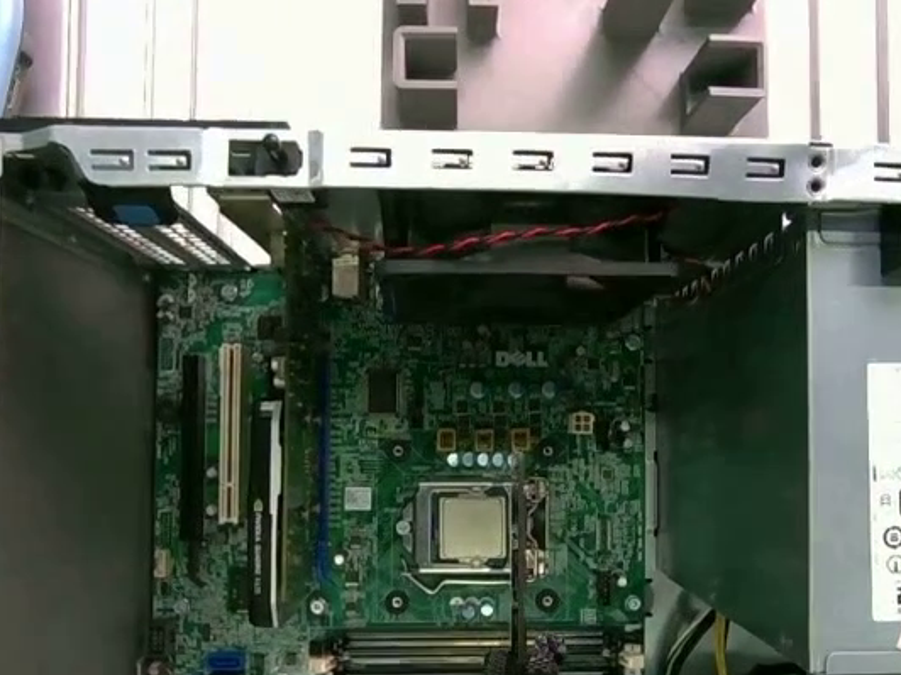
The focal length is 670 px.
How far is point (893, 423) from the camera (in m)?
0.202
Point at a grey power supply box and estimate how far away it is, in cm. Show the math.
Location: (844, 444)
Opposite edges: (840, 214), (840, 674)
Span in the image = 674 - 214 = 460 px
Real span ≈ 13.9 cm
Depth = focal length · real span / span in the image = 670 · 13.9 / 460 = 20.2 cm
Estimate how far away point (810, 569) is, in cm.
20.0
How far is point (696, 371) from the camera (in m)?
0.292
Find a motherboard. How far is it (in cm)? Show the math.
Location: (358, 464)
Opposite edges: (156, 499), (644, 518)
Span in the image = √((644 - 156)² + (518 - 499)²) = 488 px
Real span ≈ 24.3 cm
Depth = focal length · real span / span in the image = 670 · 24.3 / 488 = 33.4 cm
